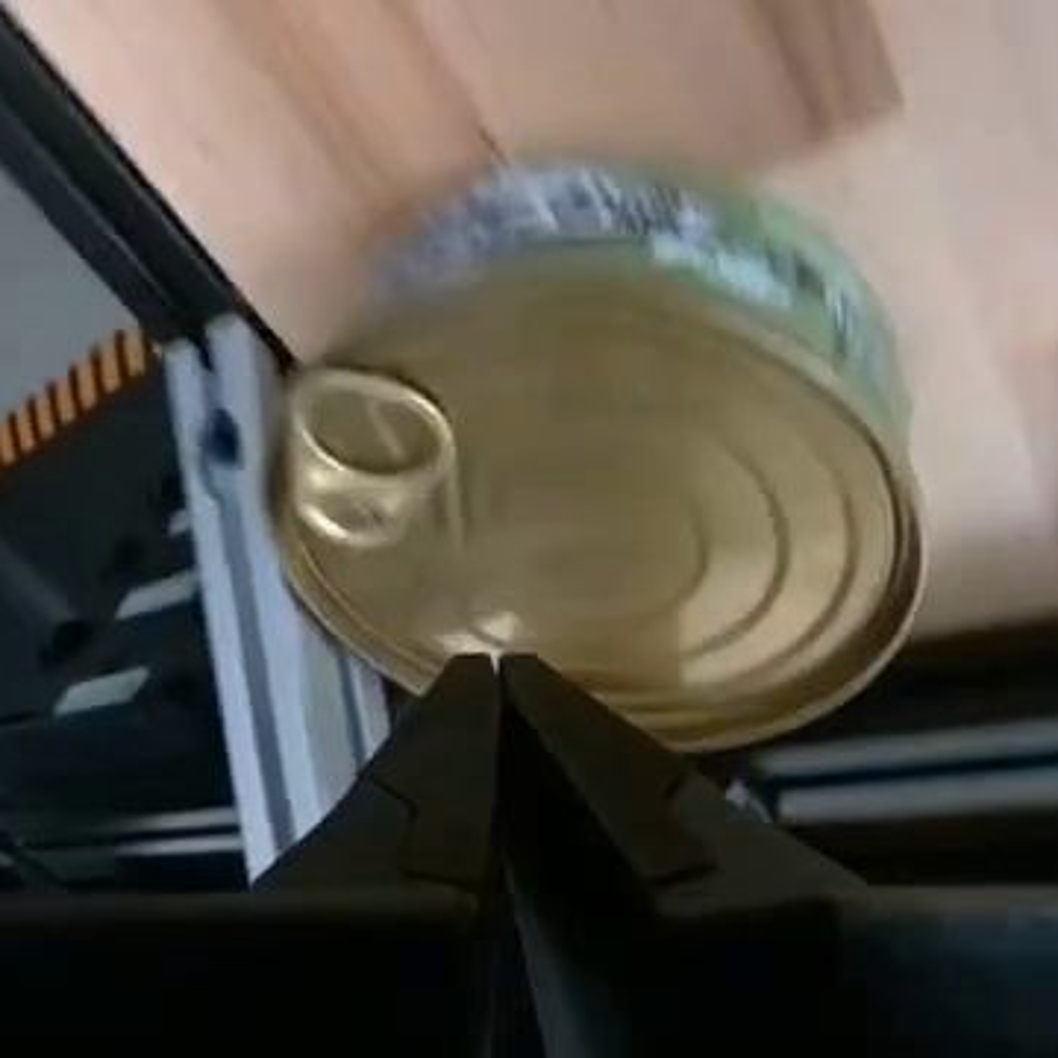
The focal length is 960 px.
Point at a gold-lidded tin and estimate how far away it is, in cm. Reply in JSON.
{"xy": [595, 445], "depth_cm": 12.0}
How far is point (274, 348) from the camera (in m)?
0.161
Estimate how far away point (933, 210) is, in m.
0.115
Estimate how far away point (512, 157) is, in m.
0.125
